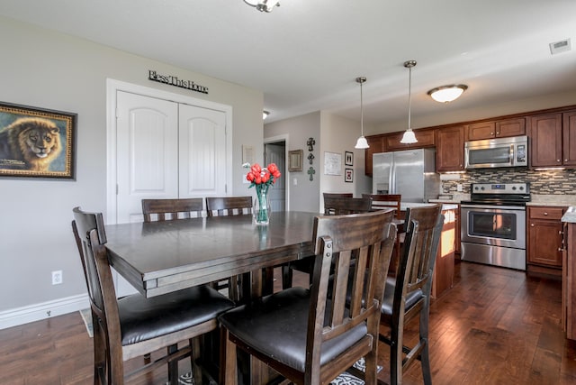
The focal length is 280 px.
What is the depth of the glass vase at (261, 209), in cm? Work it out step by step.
Endpoints: (262, 189), (261, 225)
Actual size ≈ 23.7 cm
Apparent size = √((262 − 261)² + (225 − 189)²) = 36 px
Depth = focal length × actual size ÷ apparent size = 280 × 23.7 ÷ 36 = 184.3 cm
